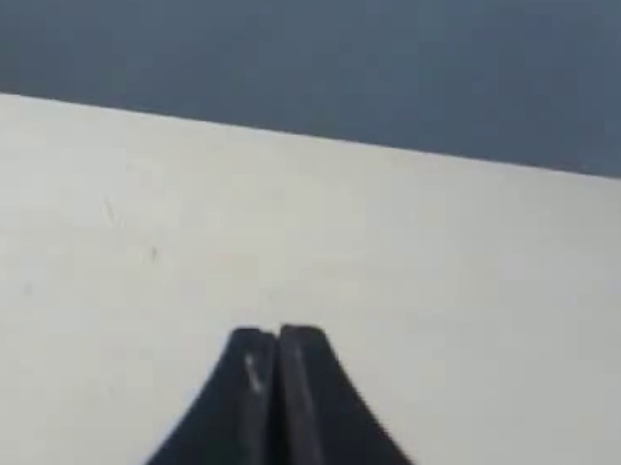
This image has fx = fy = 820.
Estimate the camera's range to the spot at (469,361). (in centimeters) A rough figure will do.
49 centimeters
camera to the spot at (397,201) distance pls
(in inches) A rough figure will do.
24 inches
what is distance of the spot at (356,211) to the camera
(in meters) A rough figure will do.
0.59 meters
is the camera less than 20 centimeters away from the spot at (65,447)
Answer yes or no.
no
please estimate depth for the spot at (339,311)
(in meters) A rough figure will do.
0.51 meters
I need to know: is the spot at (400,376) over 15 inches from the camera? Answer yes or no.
yes
